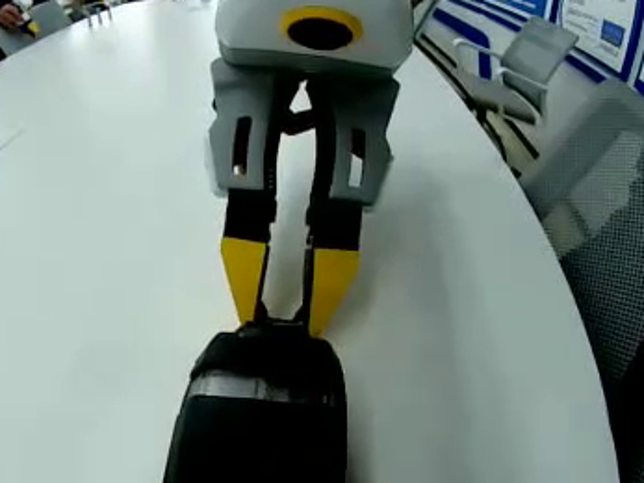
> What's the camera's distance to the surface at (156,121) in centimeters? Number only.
39.6
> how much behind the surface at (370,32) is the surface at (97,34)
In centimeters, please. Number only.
78.1
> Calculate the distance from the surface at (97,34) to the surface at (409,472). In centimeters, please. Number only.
125.0
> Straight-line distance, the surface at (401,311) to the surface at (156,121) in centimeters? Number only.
33.3
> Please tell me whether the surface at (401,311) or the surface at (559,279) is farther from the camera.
surface at (559,279)
